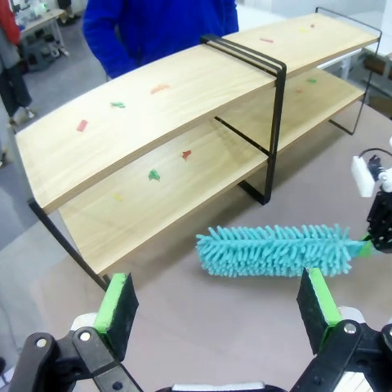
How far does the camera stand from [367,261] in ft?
1.892

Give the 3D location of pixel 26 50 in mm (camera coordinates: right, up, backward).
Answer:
(-2134, 1795, -2946)

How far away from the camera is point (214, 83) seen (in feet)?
1.439

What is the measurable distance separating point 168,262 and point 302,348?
1.086ft

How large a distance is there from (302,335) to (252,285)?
0.473 ft

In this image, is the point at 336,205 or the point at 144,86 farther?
the point at 336,205

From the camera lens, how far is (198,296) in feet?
1.904

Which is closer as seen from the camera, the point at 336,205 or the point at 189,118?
the point at 189,118

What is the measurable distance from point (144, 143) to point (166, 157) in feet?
0.800

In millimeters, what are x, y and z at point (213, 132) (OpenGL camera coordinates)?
(38, 140, -645)

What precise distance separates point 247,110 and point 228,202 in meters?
0.227

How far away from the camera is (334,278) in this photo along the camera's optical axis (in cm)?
56.6

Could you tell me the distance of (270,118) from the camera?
25.87 inches

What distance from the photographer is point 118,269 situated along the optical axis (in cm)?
63.6

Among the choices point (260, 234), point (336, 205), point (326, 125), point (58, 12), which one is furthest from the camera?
point (58, 12)

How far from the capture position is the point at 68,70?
10.034 feet

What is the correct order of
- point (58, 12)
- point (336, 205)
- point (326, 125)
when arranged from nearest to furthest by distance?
point (336, 205), point (326, 125), point (58, 12)

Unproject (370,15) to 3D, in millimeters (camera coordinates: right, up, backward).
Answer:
(1431, 1537, -1853)

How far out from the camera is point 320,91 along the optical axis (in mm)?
713

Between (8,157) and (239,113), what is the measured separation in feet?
7.617

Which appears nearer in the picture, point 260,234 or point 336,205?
point 260,234

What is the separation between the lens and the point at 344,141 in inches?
31.97

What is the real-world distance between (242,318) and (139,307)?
0.210m
